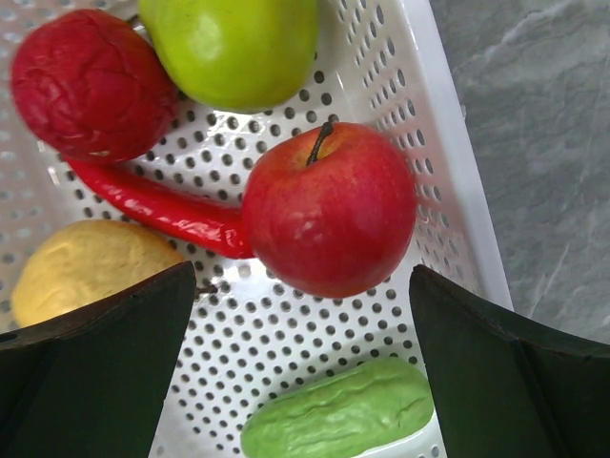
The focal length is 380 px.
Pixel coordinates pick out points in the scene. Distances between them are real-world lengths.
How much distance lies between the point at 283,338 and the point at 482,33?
0.208m

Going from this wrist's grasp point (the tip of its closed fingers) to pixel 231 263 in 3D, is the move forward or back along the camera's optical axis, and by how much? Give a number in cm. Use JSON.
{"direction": "forward", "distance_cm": 8.1}

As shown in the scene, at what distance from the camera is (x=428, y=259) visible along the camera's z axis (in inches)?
7.64

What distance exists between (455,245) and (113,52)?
6.32 inches

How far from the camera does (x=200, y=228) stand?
7.61 inches

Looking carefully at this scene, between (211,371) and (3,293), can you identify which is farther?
(211,371)

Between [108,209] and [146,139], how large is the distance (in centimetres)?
7.7

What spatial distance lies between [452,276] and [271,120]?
4.89 inches

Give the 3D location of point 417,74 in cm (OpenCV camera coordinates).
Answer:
(3.5, -5.0, 12.3)

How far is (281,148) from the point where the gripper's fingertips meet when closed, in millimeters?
55

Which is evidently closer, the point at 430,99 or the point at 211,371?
the point at 430,99

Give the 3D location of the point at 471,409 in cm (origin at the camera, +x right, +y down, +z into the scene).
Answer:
(3.9, 4.4, 9.0)

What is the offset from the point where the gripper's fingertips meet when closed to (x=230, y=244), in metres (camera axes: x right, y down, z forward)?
(-0.037, -0.009, 0.043)

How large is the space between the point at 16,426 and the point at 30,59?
142 mm

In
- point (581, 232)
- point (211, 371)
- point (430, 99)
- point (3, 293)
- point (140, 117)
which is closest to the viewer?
point (430, 99)

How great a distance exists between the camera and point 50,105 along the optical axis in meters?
0.147

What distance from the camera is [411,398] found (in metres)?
0.199

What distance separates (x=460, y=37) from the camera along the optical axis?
193mm

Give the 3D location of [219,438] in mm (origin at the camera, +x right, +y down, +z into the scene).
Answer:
(-66, 151, 265)

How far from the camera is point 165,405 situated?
0.857ft

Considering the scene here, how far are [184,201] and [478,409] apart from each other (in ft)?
0.541

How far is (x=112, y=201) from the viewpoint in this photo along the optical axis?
0.200m

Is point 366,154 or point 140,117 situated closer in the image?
point 366,154

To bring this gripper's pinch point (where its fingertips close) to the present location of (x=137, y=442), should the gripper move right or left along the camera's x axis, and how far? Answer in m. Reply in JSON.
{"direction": "left", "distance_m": 0.044}

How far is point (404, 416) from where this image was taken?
0.649 ft

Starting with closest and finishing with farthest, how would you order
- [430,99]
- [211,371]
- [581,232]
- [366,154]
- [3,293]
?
1. [430,99]
2. [366,154]
3. [3,293]
4. [581,232]
5. [211,371]

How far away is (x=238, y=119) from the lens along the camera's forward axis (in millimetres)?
209
